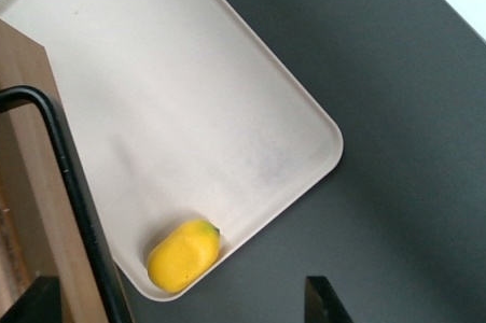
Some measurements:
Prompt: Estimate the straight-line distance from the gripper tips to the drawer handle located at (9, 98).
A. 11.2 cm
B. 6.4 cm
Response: A. 11.2 cm

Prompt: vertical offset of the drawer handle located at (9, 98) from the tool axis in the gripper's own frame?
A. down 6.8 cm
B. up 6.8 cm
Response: B. up 6.8 cm

